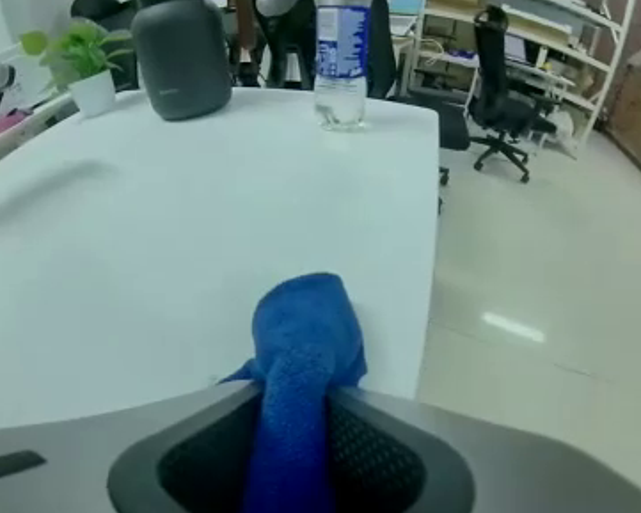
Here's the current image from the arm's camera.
If I'm looking through this camera, how far away is the cloth seen at column 302, row 339, in cm?
Answer: 10.7 centimeters
Which lies at a shorter distance from the camera: pixel column 506, row 252 or the tabletop seen at column 167, row 249?
Answer: the tabletop seen at column 167, row 249
Estimate the distance from the camera to pixel column 238, row 110. Give it in cm.
Answer: 36.6 centimeters
how far is the cloth seen at column 302, row 339 from the tabletop seen at column 167, row 249 in real life
Give it in cm.
Answer: 12.6 centimeters
I wonder if pixel column 304, row 231 is further away from the camera than pixel column 448, row 238. Write 1 for yes and 0 for no.
Answer: 0
Which sits further from the lens, pixel column 318, row 144 or pixel column 469, row 54?
Answer: pixel column 469, row 54
Could you tell me how far apart pixel column 448, row 238 and pixel column 148, row 400 really are, in cm?
Answer: 141.0 centimeters
